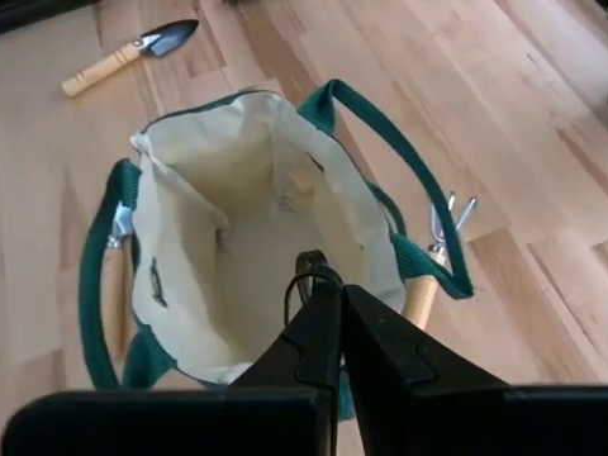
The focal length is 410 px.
<question>Which is nearer in depth, pixel (319, 20) or pixel (589, 378)?</question>
<answer>Pixel (589, 378).</answer>
<question>Is pixel (246, 299) or pixel (554, 36) the nearer one?</question>
<answer>Pixel (246, 299).</answer>
<question>I'm trying to figure out if pixel (582, 160) or pixel (464, 286) is closer to the camera. Which?</question>
<answer>Pixel (464, 286).</answer>
